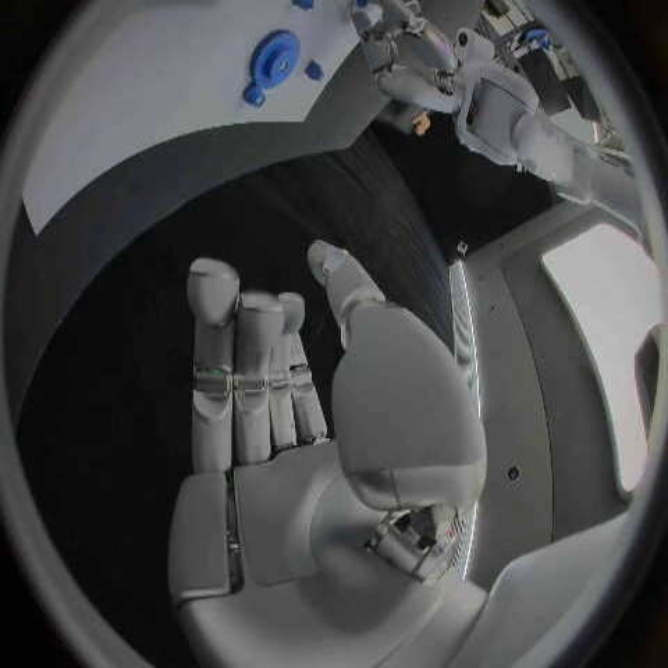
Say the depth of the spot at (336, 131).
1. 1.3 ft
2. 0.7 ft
1
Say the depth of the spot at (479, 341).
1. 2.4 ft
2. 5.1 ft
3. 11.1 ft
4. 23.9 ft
2
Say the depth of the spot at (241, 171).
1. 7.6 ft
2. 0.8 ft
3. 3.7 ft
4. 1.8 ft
2
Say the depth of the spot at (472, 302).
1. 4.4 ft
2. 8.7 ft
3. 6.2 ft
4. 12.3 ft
3
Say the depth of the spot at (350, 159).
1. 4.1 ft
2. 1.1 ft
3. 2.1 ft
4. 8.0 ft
1
